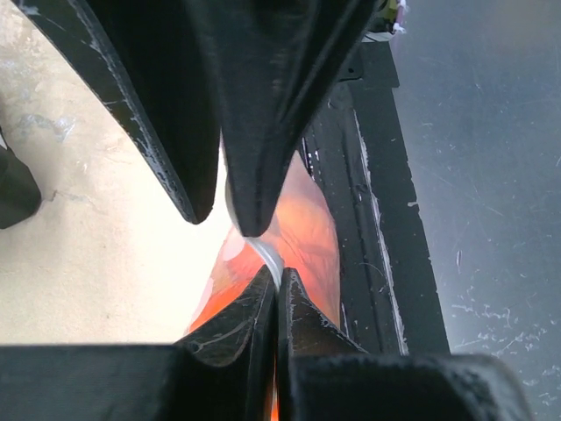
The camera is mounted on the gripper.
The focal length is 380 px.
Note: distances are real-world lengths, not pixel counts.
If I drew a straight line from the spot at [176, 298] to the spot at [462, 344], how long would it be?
Roughly 28.9 cm

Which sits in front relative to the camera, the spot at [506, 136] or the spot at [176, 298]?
The spot at [176, 298]

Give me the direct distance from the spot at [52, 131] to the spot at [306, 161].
Roughly 27.5 cm

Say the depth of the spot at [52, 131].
Roughly 41.4 cm

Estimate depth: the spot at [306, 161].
Roughly 42.0 cm

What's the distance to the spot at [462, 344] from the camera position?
Roughly 37.0 cm

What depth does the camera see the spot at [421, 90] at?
Roughly 44.6 cm

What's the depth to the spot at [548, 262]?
Roughly 39.7 cm

